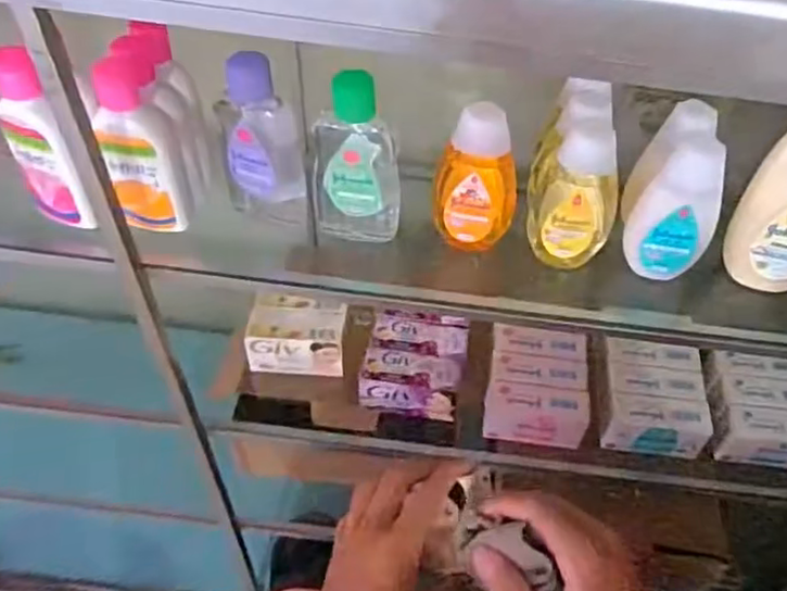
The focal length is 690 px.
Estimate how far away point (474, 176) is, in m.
0.454
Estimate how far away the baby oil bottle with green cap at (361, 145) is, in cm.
47.1
